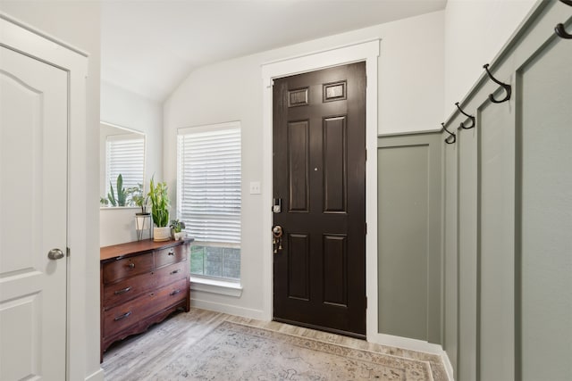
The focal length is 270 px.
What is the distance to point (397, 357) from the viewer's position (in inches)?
84.2

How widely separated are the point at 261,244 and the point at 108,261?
132 cm

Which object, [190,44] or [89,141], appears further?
[190,44]

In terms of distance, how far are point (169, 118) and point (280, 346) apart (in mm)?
2771

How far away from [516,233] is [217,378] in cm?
198

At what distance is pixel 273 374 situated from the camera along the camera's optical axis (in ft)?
6.39

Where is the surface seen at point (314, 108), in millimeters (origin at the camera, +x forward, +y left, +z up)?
(2580, -266, 776)

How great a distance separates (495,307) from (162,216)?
2.89 m

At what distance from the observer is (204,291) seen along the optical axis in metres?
3.08

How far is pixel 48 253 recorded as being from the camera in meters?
1.59

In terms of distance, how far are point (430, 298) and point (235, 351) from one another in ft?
5.35

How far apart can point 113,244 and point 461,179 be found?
3010 mm

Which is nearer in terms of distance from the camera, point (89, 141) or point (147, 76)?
point (89, 141)

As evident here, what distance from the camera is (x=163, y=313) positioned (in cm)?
266

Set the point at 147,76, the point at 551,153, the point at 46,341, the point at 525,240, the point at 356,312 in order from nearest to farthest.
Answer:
1. the point at 551,153
2. the point at 525,240
3. the point at 46,341
4. the point at 356,312
5. the point at 147,76

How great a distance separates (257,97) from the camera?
111 inches

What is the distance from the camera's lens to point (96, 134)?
73.0 inches

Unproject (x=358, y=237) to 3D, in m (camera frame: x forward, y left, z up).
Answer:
(2.41, -0.64, -0.42)

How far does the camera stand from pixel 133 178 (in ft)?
9.70

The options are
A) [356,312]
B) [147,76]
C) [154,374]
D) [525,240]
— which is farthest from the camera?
[147,76]

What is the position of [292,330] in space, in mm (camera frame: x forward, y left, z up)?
(2568, -63, -1318)

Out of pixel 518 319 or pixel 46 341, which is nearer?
pixel 518 319

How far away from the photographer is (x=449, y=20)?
2.02 m
